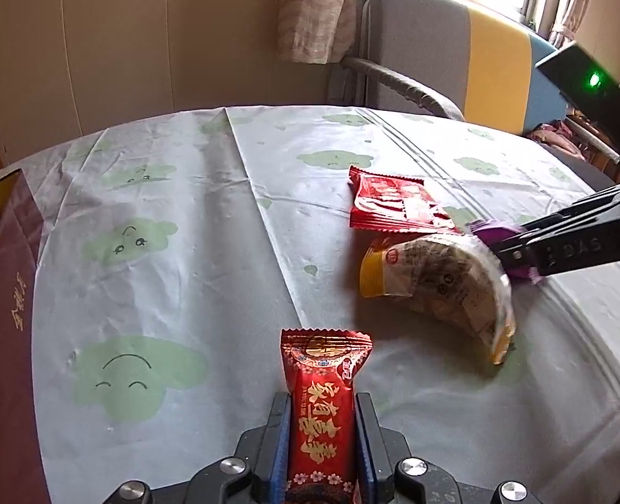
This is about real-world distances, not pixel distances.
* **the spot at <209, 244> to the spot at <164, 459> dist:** 12.6 cm
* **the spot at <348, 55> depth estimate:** 103.9 cm
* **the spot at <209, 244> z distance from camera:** 19.5 cm
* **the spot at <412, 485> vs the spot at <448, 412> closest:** the spot at <412, 485>
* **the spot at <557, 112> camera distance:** 121.3 cm
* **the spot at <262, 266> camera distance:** 18.2 cm
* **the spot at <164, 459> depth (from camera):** 10.0 cm
